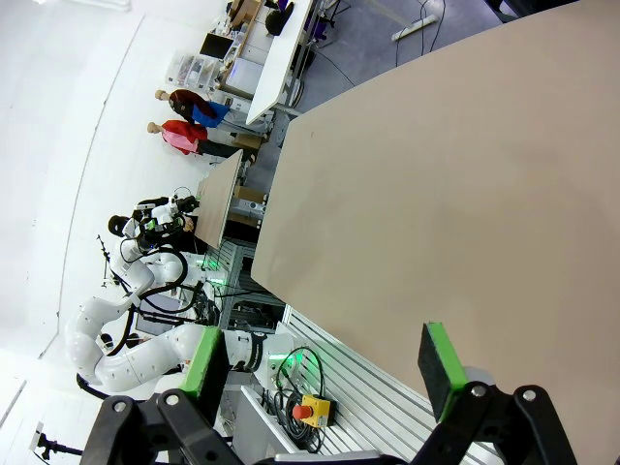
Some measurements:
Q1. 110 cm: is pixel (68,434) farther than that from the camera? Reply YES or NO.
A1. YES.

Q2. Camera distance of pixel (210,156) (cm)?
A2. 502.4 cm.

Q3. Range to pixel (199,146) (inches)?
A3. Roughly 184.1 in from the viewpoint.

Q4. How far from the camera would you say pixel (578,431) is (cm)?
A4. Close to 24.3 cm.

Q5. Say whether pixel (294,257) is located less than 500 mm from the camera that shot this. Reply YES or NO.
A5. NO.

